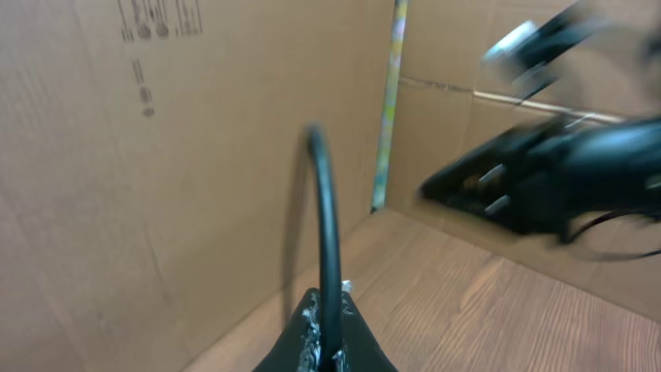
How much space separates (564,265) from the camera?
2.827 ft

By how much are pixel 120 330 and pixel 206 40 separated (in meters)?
0.483

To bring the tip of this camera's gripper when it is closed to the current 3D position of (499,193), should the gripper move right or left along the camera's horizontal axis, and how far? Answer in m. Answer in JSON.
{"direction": "right", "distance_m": 0.113}

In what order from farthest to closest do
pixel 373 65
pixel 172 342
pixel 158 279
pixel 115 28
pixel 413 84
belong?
pixel 413 84, pixel 373 65, pixel 172 342, pixel 158 279, pixel 115 28

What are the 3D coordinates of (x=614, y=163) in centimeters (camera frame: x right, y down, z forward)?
(16.2, -1.3, 19.0)

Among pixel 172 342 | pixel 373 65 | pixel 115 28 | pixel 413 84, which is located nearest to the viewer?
pixel 115 28

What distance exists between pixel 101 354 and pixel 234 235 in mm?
285

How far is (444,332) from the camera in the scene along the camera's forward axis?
754mm

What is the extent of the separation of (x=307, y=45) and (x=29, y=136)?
1.540ft

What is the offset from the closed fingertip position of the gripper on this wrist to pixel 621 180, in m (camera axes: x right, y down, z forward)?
(0.166, -0.037, 0.094)

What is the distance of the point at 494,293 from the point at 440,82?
56.3cm

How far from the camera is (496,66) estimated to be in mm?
781

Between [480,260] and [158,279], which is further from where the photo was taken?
[480,260]

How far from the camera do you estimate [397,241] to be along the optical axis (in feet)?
3.366

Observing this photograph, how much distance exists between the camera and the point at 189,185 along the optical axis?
56.1cm

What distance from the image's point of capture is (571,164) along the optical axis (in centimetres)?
20.0

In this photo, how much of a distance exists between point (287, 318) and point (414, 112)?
0.648 metres

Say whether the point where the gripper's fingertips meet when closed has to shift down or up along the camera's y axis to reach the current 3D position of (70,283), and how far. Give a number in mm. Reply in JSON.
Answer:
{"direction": "down", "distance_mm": 102}

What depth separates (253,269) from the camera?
755 mm

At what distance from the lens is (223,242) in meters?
0.661

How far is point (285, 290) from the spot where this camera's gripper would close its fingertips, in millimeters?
803

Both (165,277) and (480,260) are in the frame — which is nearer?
(165,277)

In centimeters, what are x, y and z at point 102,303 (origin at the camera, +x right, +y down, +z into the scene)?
(-35.0, 17.8, 50.7)

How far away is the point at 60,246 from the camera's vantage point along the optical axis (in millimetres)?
438

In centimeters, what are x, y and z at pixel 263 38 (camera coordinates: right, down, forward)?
(-11.9, -25.8, 58.3)

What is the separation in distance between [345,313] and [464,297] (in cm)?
87.0

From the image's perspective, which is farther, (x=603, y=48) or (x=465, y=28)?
(x=465, y=28)
